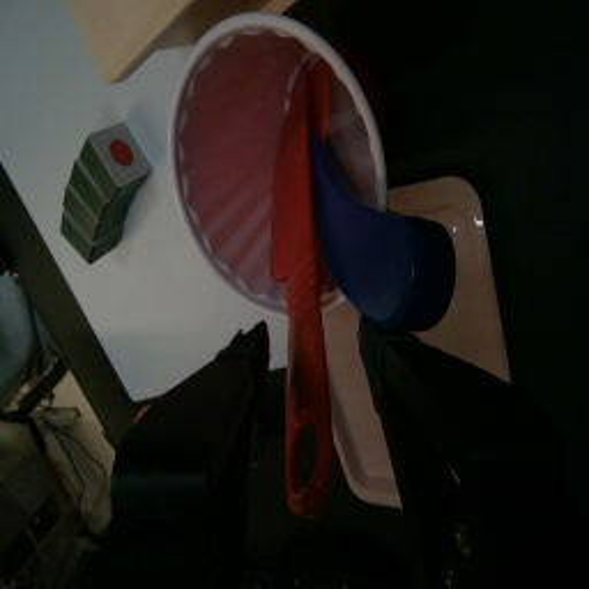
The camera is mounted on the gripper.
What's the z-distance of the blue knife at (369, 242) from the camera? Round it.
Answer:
12 centimeters
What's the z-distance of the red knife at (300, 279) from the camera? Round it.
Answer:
15 centimeters
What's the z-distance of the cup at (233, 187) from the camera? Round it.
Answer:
20 centimeters
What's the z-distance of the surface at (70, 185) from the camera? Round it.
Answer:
29 centimeters
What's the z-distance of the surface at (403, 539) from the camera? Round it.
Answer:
36 centimeters
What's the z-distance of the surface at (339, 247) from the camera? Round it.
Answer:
13 centimeters
